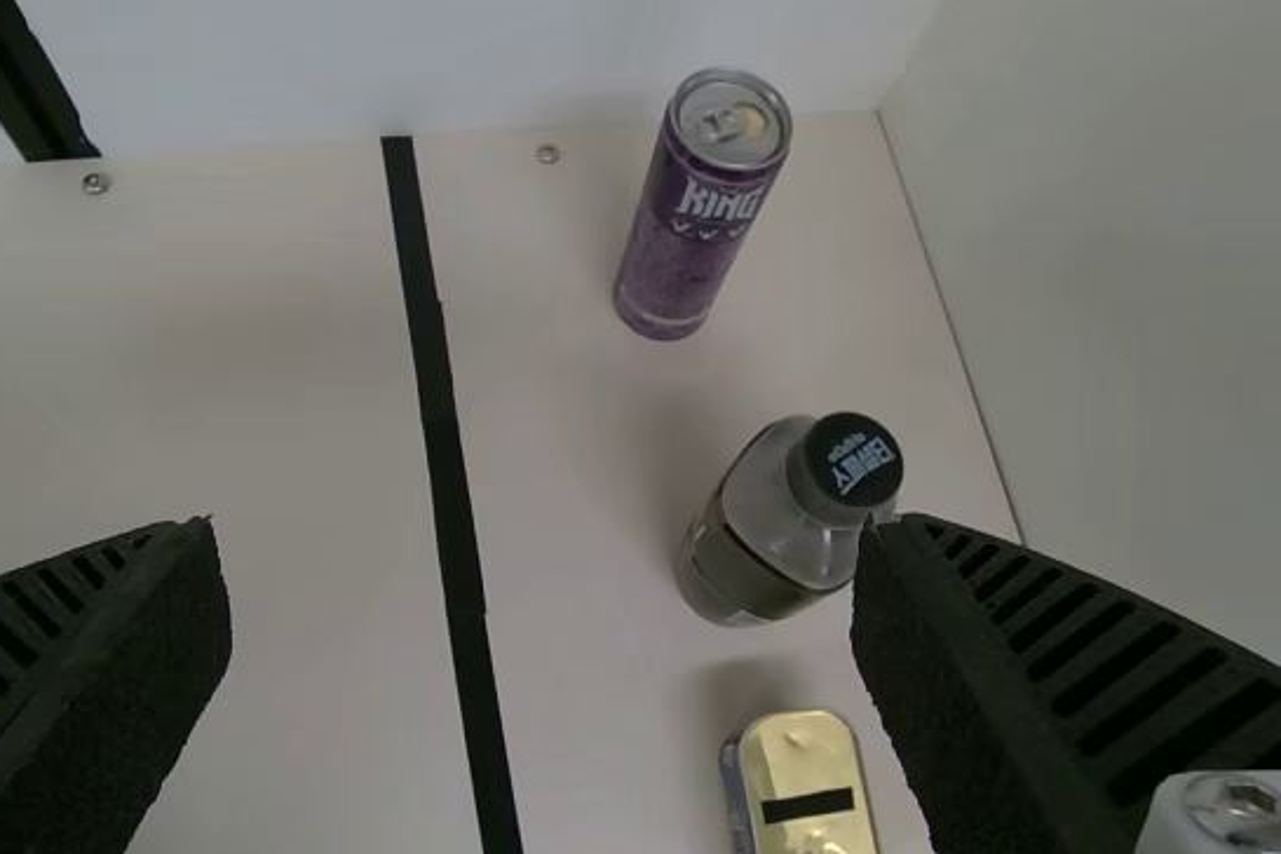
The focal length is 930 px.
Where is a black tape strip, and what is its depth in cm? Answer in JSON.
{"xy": [425, 310], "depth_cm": 51.2}
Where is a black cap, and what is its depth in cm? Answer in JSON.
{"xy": [848, 461], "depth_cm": 33.2}
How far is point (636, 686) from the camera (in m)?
0.459
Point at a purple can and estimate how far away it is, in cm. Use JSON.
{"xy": [728, 127], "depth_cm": 39.4}
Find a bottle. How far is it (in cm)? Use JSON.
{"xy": [775, 538], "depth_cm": 35.9}
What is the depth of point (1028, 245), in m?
0.486
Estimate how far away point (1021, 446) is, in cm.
51.2
